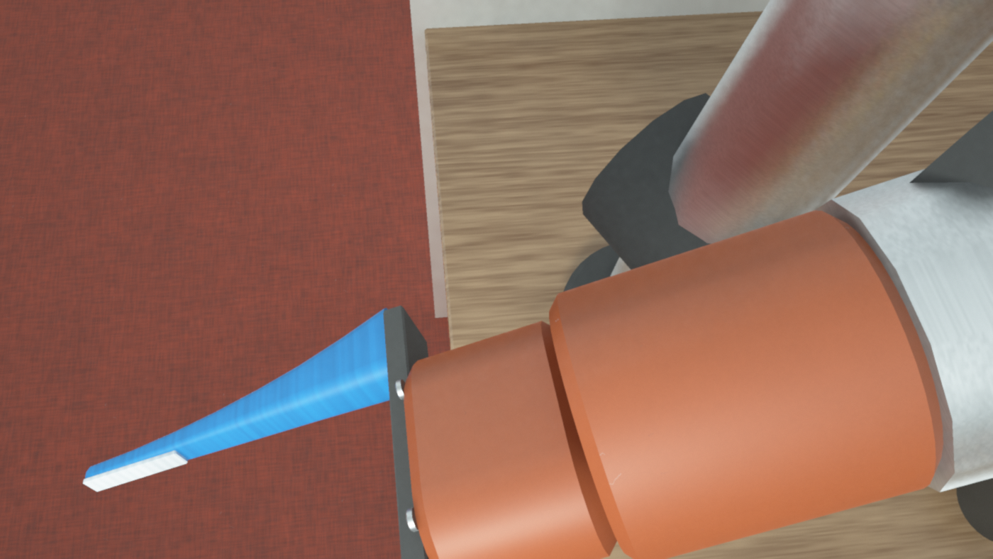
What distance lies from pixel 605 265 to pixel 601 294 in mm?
372

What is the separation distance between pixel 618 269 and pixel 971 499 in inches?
11.27

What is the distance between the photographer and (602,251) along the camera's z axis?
1.791 ft

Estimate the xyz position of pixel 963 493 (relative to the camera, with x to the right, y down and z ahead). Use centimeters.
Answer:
(30.9, 14.1, 52.2)

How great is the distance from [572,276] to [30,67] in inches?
54.09

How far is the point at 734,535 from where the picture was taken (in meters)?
0.17

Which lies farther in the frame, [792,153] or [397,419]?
[792,153]

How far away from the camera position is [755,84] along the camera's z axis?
288mm

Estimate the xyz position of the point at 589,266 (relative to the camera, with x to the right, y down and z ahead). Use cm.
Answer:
(6.4, -0.9, 54.0)

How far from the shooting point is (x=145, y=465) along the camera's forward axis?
0.721 feet

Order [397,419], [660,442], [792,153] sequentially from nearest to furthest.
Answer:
[660,442], [397,419], [792,153]

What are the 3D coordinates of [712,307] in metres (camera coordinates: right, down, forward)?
(0.043, 0.006, 0.159)

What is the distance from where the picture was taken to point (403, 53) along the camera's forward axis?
1.53m

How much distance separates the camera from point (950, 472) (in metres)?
0.16

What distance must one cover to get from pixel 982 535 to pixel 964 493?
30mm

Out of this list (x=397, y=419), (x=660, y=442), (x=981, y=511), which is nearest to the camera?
(x=660, y=442)

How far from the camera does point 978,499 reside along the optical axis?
1.664ft

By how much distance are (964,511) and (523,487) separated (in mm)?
483

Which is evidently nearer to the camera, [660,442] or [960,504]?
[660,442]

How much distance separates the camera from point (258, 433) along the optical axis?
0.22m

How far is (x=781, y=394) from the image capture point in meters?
0.15

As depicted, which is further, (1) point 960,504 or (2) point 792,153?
(1) point 960,504

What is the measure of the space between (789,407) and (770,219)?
7.59 inches
